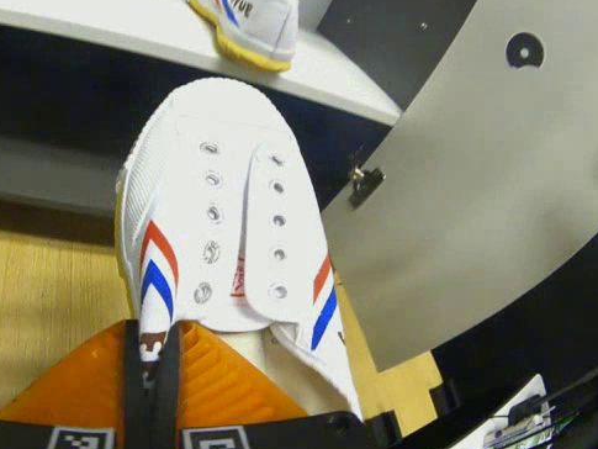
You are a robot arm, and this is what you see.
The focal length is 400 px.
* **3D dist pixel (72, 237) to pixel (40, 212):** 64 mm
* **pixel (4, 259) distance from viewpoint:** 396 mm
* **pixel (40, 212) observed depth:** 464 mm
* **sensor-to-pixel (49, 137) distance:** 412 mm
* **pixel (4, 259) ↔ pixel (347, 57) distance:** 568 mm
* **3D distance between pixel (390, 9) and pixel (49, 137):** 498 mm
